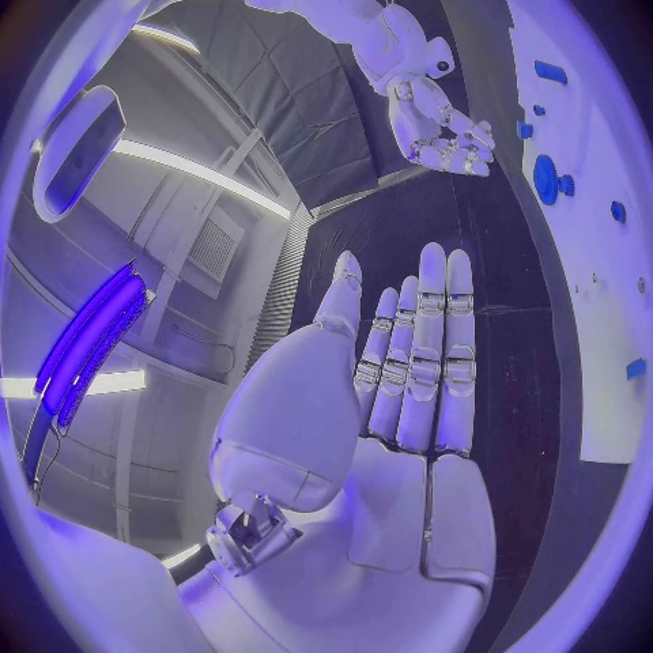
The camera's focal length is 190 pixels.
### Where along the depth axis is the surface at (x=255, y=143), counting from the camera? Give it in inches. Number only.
73.8

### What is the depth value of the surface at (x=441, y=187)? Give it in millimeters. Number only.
807

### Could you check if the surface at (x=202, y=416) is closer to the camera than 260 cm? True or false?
true

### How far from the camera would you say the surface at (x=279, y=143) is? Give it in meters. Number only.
0.973

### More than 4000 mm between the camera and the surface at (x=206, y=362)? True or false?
false

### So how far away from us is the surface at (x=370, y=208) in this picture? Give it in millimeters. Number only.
1121

